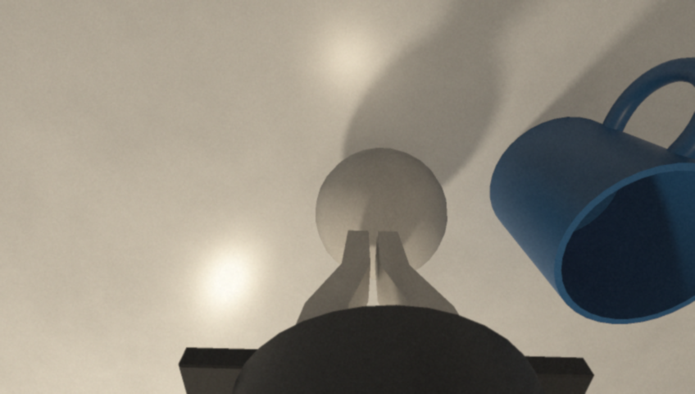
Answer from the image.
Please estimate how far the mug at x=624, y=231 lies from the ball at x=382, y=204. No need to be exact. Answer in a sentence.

Between the mug at x=624, y=231 and the ball at x=382, y=204, the distance is 15 cm.

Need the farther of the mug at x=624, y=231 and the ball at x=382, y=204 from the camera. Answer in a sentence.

Depth comparison of the mug at x=624, y=231 and the ball at x=382, y=204: the farther is the mug.

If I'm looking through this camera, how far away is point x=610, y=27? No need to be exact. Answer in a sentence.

By my estimate, point x=610, y=27 is 19 cm from the camera.

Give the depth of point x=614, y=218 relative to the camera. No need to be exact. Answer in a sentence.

Point x=614, y=218 appears at a camera distance of 22 cm.

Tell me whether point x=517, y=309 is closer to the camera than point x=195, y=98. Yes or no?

No.

